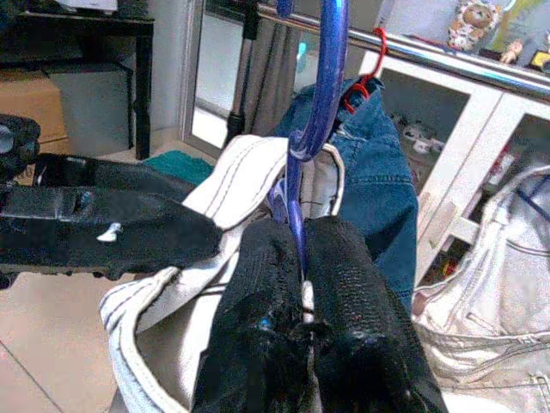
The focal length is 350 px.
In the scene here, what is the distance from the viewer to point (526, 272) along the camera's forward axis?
429mm

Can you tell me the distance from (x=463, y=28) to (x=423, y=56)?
803 millimetres

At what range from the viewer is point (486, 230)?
1.455ft

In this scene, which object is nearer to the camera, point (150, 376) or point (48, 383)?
point (150, 376)

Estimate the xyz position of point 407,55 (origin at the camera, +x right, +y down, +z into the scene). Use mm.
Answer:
(151, -165, 390)

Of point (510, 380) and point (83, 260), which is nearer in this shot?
point (83, 260)

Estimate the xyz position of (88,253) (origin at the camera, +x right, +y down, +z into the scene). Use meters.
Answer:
(-0.056, 0.016, 0.105)

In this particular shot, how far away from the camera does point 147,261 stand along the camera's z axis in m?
0.112

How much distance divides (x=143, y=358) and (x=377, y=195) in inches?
12.13

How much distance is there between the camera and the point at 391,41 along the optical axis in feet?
1.277

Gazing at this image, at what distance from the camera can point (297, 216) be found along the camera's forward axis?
0.097 meters

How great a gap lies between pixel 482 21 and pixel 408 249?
92.3 cm

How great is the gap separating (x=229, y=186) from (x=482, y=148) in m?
0.869

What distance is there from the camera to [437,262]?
973 mm

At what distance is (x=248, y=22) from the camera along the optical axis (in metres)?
0.531

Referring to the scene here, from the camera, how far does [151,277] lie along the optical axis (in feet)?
0.380

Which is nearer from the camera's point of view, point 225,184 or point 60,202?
point 60,202
